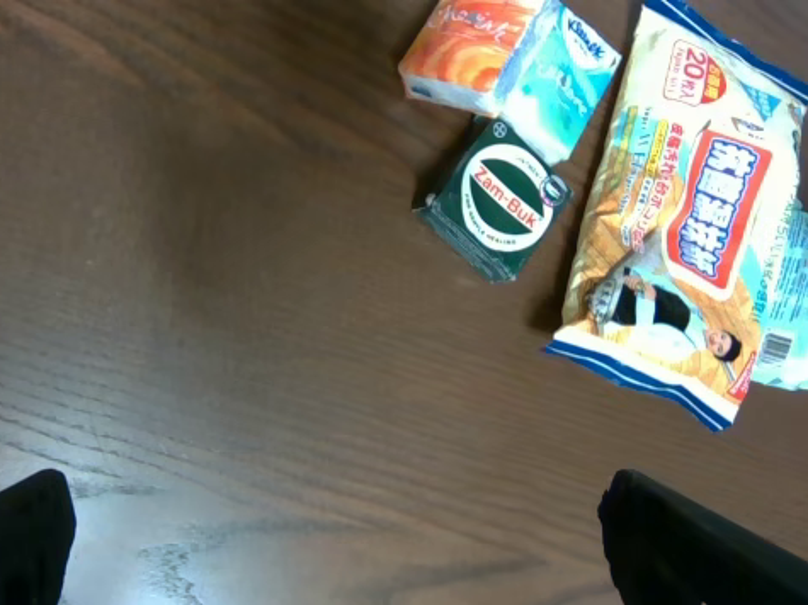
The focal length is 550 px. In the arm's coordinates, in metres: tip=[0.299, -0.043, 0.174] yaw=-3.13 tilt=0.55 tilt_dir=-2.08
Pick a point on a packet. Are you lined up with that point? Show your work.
Packet: pixel (689, 209)
Where the gripper would land: (220, 382)
Offset right in the image ≈ 0.248 m
Offset up in the image ≈ 0.093 m
Image right, in the arm's axes = (cos(yaw), sin(yaw)) = (cos(-3.13), sin(-3.13)) = (-1.000, -0.012)
Image up, in the arm's axes = (-sin(yaw), cos(yaw)) = (0.012, -1.000)
Move = offset right × image right + offset up × image up = 0.248 × (-1.000, -0.012) + 0.093 × (0.012, -1.000) = (-0.247, -0.096) m
Target = tip + move = (0.299, -0.043) + (-0.247, -0.096) = (0.052, -0.139) m
Distance to move = √((-0.247)² + (-0.096)²) = 0.265 m
Lined up (within 0.02 m)? 0.265 ≥ 0.02, so no
